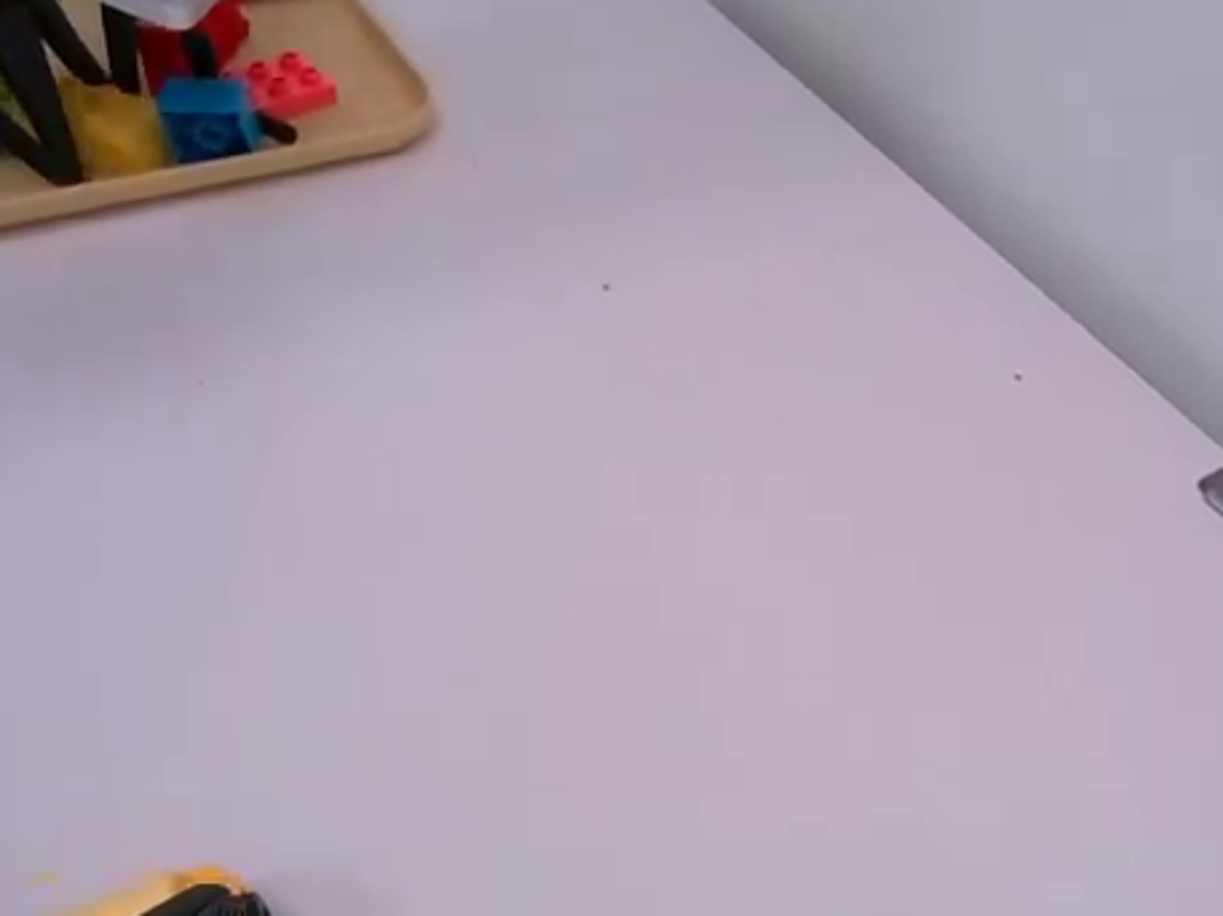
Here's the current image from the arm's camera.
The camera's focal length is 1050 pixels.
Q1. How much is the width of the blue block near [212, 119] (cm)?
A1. 3.6

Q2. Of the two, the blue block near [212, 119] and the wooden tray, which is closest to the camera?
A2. blue block

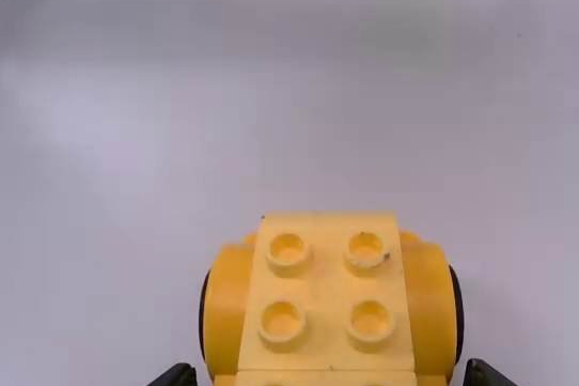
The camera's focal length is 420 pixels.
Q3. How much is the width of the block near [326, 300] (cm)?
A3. 2.8

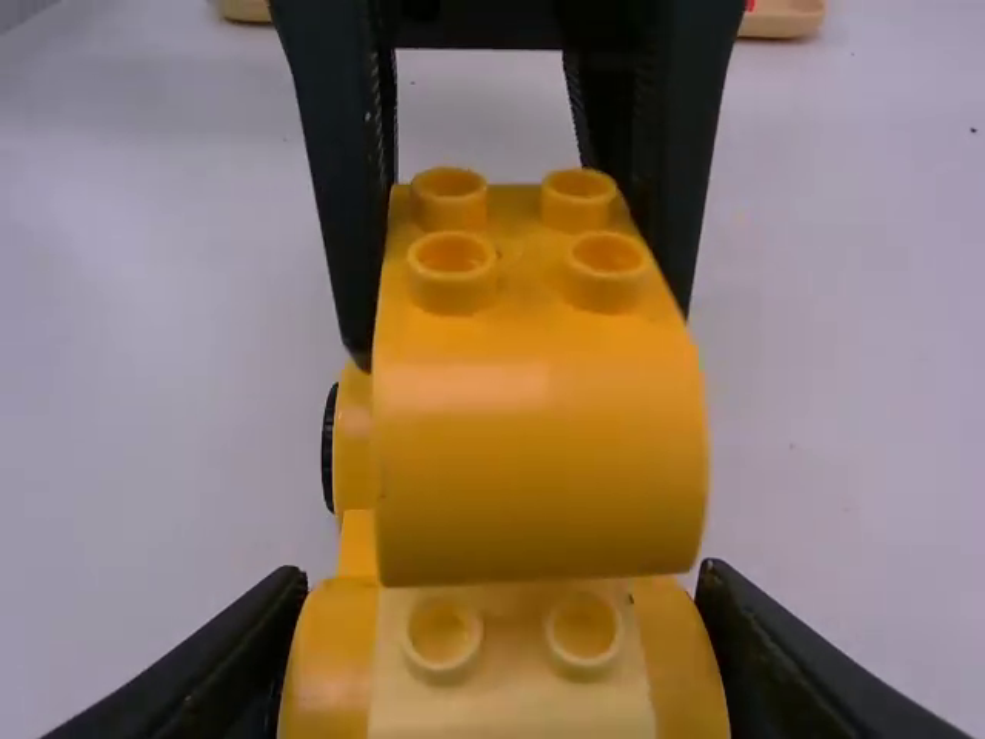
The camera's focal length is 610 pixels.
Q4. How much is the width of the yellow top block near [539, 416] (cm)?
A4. 3.2

